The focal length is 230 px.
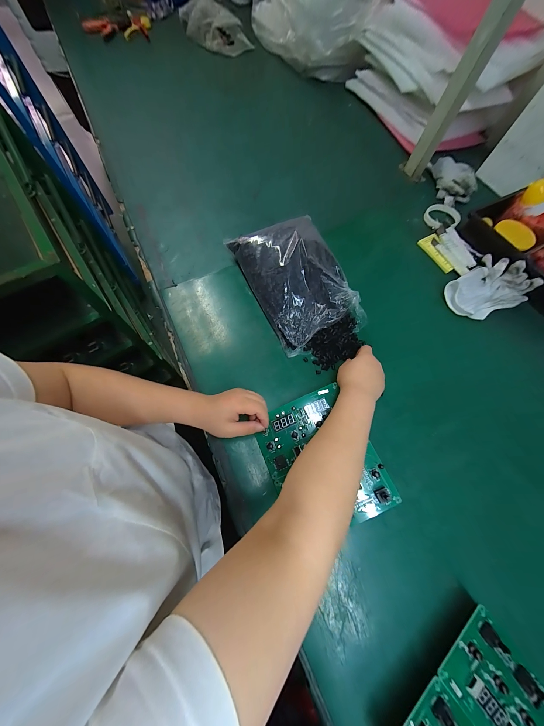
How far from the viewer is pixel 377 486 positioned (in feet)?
1.140

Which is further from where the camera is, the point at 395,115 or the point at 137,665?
the point at 395,115

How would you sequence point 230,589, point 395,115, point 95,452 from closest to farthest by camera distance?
point 230,589 < point 95,452 < point 395,115

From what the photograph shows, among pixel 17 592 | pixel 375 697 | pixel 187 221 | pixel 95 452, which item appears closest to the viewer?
pixel 17 592

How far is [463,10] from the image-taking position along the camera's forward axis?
2.692 ft

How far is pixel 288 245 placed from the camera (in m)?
0.466

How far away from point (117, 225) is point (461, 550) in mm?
1996

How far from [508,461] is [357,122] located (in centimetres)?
115.8

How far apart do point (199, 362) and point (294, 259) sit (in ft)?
0.906

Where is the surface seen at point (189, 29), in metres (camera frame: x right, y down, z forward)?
(-0.344, -1.391, 0.961)

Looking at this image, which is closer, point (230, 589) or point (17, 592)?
point (17, 592)

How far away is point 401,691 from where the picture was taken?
0.910 ft

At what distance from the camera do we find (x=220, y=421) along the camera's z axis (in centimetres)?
33.5

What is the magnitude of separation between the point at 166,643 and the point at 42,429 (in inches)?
7.28

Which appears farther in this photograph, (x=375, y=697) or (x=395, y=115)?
(x=395, y=115)

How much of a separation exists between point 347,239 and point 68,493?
2.732ft

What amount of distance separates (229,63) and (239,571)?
1664 millimetres

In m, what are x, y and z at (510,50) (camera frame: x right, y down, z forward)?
(0.615, -0.803, 0.593)

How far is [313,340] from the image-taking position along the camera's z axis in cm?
45.7

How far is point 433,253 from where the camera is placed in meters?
0.578

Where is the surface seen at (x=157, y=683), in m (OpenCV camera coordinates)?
(-0.063, 0.176, 0.127)

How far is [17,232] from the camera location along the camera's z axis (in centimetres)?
40.1

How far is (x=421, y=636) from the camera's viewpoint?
0.974ft
